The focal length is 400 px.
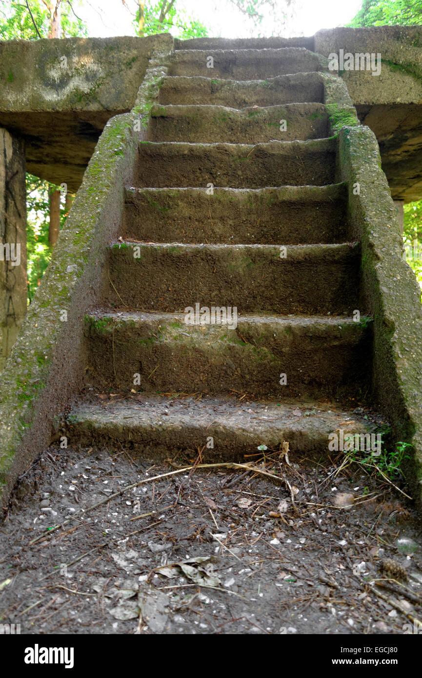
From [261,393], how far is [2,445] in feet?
3.82

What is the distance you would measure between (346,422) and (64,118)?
13.2ft

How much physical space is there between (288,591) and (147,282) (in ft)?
5.63

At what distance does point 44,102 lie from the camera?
153 inches

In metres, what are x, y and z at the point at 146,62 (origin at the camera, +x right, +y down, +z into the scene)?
(-0.62, -2.64, 3.83)

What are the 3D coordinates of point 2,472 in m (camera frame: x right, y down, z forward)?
(-0.73, 0.47, 1.40)

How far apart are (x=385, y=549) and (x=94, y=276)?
1.79 meters

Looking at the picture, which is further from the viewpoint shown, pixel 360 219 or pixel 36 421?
pixel 360 219

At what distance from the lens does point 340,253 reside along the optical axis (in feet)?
7.29

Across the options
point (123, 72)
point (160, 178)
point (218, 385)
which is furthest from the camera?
point (123, 72)

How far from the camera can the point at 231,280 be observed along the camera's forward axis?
2.32 metres

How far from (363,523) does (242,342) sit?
97 centimetres

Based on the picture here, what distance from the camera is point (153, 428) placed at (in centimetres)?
169

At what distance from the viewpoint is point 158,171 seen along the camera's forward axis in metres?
2.95

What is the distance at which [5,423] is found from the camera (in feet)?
4.90

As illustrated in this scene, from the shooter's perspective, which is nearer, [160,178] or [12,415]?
[12,415]

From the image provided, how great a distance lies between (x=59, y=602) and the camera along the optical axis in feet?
3.45

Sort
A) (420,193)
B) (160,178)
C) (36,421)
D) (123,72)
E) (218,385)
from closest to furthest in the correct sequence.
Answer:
(36,421)
(218,385)
(160,178)
(123,72)
(420,193)

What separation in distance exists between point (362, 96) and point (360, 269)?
8.04 feet

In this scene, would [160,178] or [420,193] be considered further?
[420,193]

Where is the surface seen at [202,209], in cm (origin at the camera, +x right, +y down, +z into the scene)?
(-5, -85, 263)

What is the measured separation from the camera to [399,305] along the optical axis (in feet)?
5.81

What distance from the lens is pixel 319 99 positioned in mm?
3424
